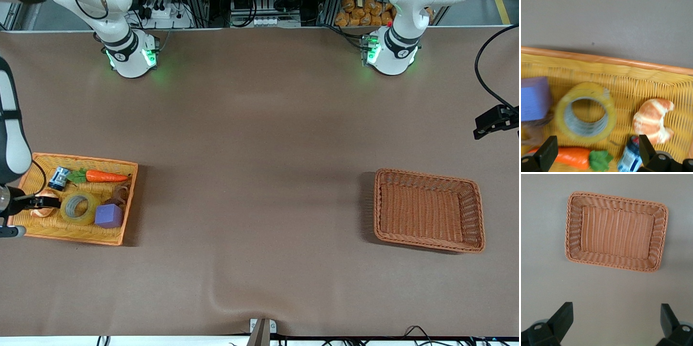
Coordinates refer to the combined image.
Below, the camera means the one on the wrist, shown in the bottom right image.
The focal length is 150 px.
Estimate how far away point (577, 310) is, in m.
0.64
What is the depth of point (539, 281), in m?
0.62
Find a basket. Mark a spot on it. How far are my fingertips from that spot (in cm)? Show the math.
Where the fingertips would meet: pixel (617, 311), depth ≈ 16.4 cm
Basket: pixel (616, 231), depth ≈ 57.6 cm
Forward = object depth − fingertip depth = 57.6 − 16.4 = 41.2 cm
Right of the fingertips ≈ -2.8 cm
Down from the fingertips ≈ -15.4 cm
Total distance = √(forward² + right² + down²) = √(41.2² + (-2.8)² + (-15.4)²) = 44.1 cm
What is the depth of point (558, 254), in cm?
59.7
